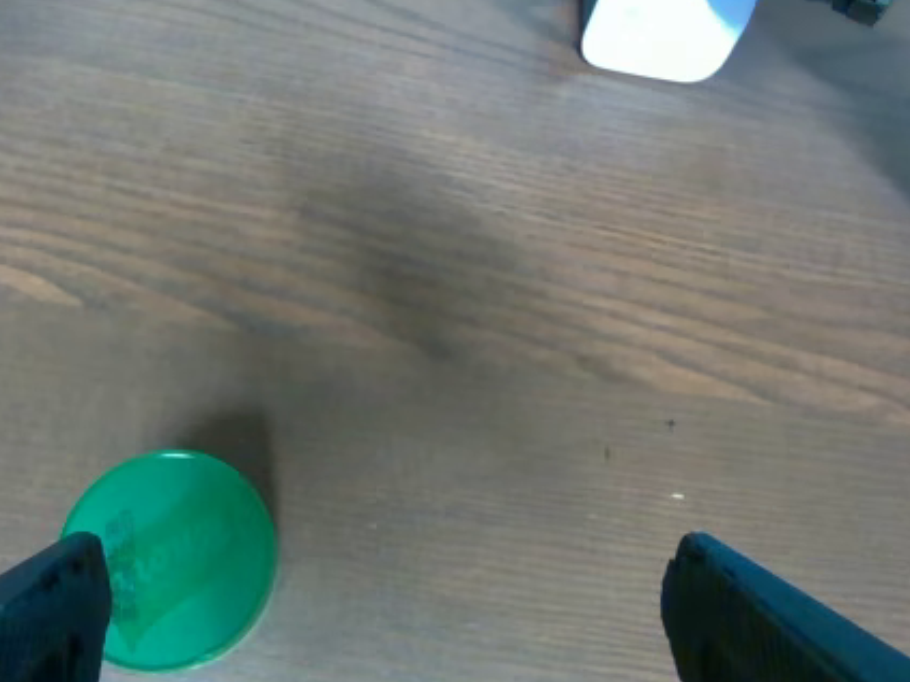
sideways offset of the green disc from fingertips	6.3 cm to the left
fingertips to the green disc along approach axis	9.5 cm
